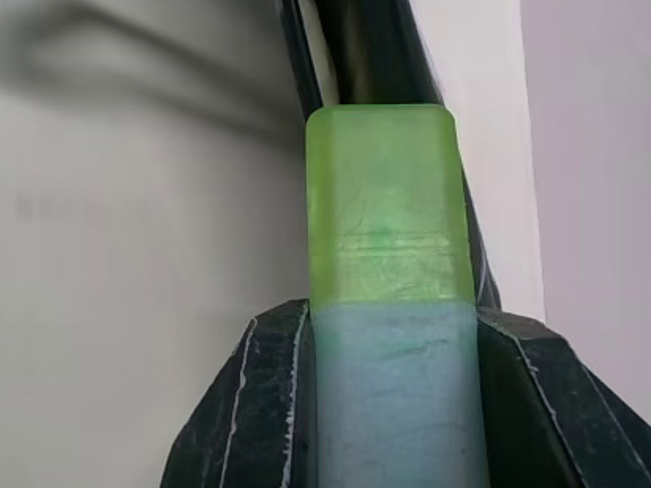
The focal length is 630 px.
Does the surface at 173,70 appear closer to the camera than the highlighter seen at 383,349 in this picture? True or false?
False.

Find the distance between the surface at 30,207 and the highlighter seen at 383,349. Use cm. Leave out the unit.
9.7

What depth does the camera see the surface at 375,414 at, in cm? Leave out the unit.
8.2

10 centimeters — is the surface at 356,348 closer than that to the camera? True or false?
True.

